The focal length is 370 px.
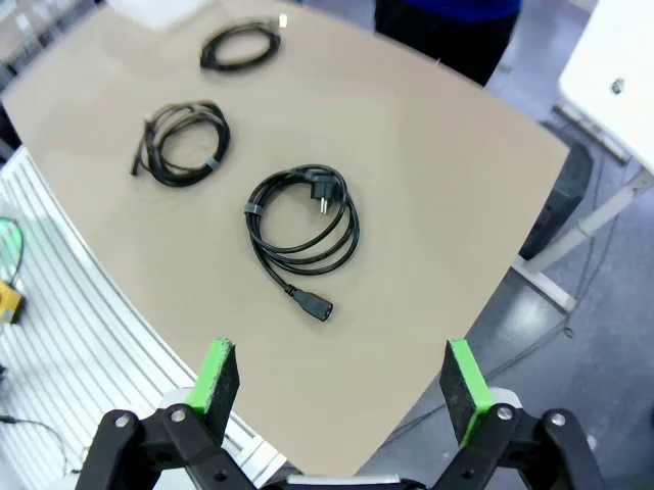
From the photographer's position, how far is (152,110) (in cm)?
55.7

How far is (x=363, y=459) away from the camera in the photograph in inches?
14.45

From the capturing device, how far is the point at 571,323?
125.0 cm

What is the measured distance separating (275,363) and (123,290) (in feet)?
0.77

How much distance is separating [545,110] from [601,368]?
1.30 m

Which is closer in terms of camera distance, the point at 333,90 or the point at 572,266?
the point at 333,90

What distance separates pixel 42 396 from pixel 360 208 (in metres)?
0.70

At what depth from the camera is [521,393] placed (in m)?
1.18

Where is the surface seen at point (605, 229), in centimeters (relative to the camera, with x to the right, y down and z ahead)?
(126.2, -12.7, 136.7)

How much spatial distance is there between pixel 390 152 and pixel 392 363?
0.28 meters

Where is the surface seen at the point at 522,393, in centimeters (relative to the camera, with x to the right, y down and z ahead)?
(71.5, 50.5, 118.3)

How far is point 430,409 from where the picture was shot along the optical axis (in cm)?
122.0

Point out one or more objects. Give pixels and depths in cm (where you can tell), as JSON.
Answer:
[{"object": "power cord", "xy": [305, 231]}, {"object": "thin coil", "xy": [183, 143], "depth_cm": 52.4}, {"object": "small coil", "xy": [241, 47], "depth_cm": 59.6}]

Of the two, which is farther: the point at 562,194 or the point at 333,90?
the point at 562,194

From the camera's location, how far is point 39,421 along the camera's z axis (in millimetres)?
520

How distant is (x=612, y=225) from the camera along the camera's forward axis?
1371 millimetres

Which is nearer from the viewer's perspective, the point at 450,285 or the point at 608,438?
the point at 450,285

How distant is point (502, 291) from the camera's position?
1316 millimetres
